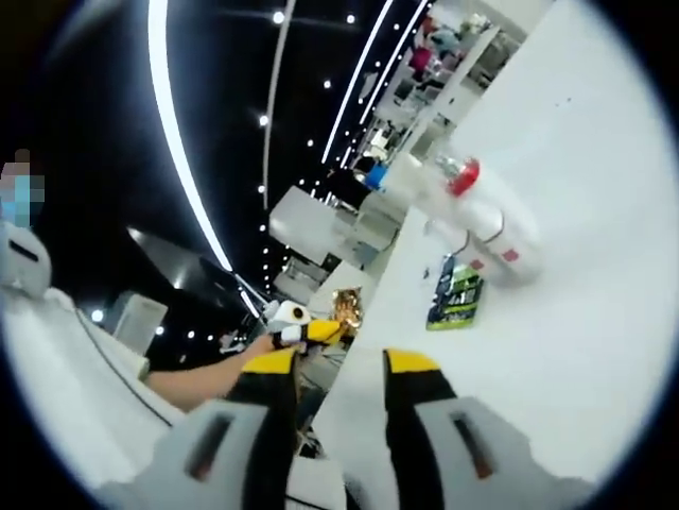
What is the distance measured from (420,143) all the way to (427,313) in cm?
298.9

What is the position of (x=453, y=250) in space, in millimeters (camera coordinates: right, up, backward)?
(119, 2, -215)

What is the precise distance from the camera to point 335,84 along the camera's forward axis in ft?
11.88

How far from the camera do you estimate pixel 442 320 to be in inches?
11.45

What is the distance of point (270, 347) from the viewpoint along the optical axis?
13.14 inches

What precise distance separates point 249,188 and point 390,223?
2604 millimetres

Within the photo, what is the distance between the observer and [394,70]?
413.1cm

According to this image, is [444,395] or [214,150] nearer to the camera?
[444,395]

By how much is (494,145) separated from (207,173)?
3.10 meters

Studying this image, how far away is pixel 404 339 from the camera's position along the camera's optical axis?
1.197 feet

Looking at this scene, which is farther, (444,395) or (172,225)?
(172,225)

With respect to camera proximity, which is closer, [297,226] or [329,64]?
[329,64]

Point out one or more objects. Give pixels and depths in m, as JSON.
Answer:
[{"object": "bottles", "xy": [483, 218], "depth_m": 0.162}]

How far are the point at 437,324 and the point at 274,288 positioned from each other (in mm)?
5599

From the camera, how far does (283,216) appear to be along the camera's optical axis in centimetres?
463.3

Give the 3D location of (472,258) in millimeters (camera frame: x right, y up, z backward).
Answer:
(141, -7, -208)

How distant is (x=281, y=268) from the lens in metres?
5.50

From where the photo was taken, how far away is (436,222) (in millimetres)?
217
